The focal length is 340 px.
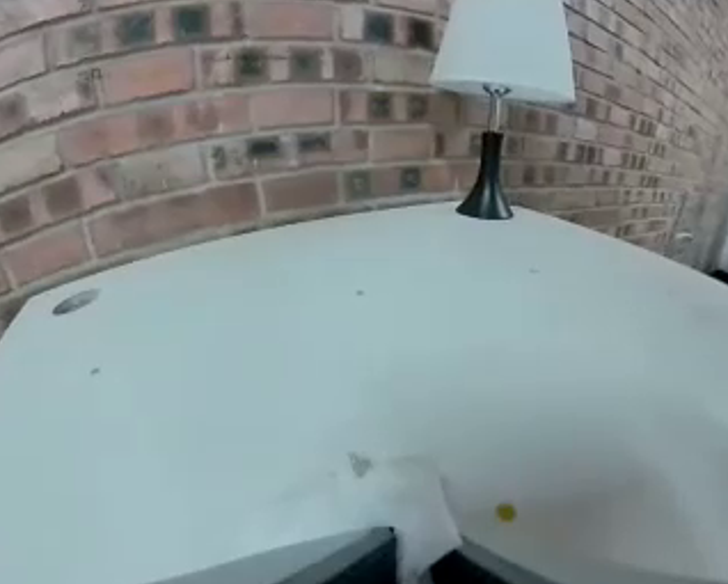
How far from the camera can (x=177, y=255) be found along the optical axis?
449mm

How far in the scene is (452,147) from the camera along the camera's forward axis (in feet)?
2.05

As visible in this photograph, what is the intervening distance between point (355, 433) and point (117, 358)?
0.20 meters

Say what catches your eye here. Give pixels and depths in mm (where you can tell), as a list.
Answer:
- white tissue (410, 493)
- white-shaded lamp (500, 67): 400 mm
- brick wall (115, 35)

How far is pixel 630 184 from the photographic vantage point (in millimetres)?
974

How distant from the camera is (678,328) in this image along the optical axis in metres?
0.24

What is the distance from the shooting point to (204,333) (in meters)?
0.27

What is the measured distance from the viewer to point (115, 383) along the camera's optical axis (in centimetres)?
21.4

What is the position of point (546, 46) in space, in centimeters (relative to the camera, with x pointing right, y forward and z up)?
(23.3, 39.7, 34.3)

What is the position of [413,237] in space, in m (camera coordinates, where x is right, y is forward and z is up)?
(0.064, 0.457, 0.073)

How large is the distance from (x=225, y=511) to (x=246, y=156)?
46.2 cm

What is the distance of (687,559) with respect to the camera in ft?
0.27

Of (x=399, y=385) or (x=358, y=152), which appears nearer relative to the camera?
(x=399, y=385)

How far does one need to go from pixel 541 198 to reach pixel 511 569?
0.88 m

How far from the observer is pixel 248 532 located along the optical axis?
121 mm

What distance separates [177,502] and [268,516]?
4.6cm

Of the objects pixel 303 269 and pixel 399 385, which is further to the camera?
pixel 303 269

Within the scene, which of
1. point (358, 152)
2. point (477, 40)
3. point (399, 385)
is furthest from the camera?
point (358, 152)
